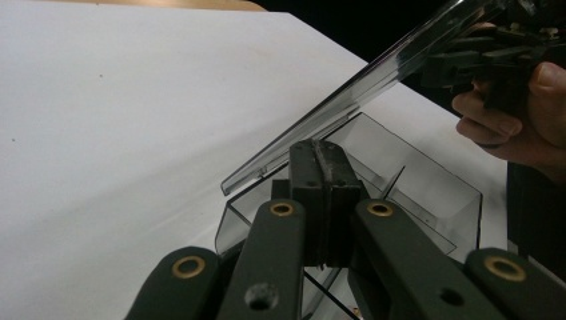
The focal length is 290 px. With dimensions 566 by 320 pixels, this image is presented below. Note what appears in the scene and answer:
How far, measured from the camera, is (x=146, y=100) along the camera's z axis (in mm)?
243

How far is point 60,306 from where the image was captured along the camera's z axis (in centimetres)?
12.2

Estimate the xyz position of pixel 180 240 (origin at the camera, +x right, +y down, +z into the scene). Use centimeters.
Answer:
(-5.8, 4.5, 16.3)

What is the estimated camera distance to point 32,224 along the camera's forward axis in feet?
0.462

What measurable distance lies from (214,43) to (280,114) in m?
0.153

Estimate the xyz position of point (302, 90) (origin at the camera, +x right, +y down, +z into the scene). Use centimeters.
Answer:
(2.5, -9.0, 37.1)

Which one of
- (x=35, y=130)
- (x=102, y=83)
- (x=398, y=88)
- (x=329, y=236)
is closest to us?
(x=329, y=236)

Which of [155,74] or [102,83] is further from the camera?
[155,74]

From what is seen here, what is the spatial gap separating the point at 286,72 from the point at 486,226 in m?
0.293

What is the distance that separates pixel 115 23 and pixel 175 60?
0.087 meters

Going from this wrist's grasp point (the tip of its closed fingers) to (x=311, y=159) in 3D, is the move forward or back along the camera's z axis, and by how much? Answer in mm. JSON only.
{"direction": "back", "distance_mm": 30}

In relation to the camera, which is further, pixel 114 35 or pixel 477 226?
pixel 114 35

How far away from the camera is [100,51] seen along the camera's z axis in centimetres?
27.1

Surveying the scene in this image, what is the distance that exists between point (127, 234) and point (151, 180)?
4.1 cm

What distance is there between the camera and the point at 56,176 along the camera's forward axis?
0.164 meters

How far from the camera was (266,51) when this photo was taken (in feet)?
1.390

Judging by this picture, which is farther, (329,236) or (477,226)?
(477,226)

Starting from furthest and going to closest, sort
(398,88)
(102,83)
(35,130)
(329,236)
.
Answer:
(398,88), (102,83), (35,130), (329,236)

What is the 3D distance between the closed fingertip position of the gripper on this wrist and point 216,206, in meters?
0.098

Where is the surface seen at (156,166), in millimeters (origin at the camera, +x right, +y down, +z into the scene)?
(-86, 4, 196)

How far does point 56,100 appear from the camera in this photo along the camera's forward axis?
20.6cm

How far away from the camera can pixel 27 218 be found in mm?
142

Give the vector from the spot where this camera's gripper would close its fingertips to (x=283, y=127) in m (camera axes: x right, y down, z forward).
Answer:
(-0.009, -0.035, 0.178)

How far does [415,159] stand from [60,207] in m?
0.258

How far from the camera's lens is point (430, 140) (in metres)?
0.401

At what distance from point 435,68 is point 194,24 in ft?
1.053

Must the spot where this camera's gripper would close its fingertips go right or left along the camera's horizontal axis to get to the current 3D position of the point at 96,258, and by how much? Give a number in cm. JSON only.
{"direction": "left", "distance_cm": 10.1}
